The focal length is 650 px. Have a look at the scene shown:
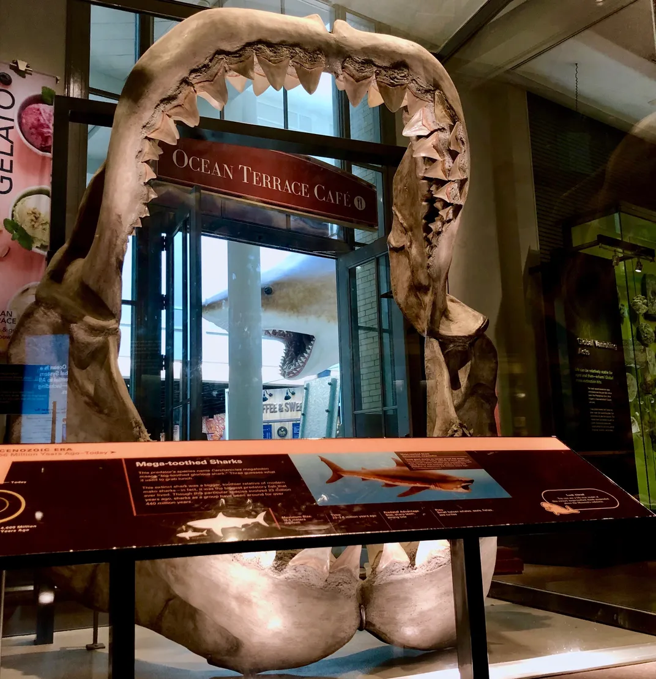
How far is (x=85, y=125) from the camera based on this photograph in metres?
2.23

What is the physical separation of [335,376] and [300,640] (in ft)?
4.51

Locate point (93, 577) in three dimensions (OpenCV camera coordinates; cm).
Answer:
(-45, 46, 126)

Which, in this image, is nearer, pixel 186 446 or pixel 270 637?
pixel 186 446

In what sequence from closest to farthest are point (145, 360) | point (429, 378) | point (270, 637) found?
point (270, 637), point (429, 378), point (145, 360)

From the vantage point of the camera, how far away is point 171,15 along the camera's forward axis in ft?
7.29

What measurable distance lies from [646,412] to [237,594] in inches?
77.4

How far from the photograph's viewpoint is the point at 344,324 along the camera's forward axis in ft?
8.74

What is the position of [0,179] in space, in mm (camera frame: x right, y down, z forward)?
(-1121, -548, 2232)

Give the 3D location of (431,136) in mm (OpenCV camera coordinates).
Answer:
(225, -439, 1414)

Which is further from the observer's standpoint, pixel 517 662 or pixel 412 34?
pixel 412 34

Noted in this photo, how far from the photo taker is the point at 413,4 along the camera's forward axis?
290 cm

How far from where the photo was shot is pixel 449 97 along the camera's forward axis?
4.58ft

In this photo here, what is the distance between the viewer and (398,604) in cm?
122

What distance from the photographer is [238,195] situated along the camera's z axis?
2270 mm

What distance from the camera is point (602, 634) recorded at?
1.59m

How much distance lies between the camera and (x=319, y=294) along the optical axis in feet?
8.74

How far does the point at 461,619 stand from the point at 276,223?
175cm

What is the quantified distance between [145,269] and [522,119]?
6.54 feet

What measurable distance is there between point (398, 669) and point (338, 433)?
118 centimetres

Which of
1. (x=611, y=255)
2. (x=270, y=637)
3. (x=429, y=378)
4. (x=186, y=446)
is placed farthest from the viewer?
(x=611, y=255)

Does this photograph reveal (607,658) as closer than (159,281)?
Yes

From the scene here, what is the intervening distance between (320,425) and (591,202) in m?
1.62
